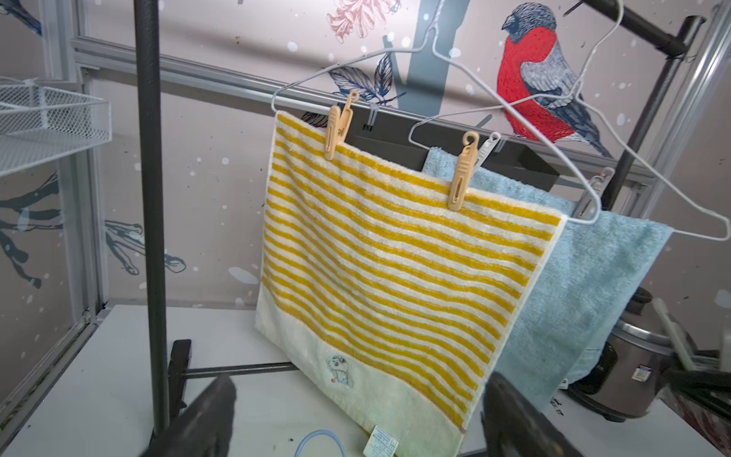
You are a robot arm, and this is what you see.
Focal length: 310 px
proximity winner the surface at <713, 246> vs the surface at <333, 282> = the surface at <333, 282>
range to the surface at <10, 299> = 42 cm
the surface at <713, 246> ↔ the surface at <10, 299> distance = 125 cm
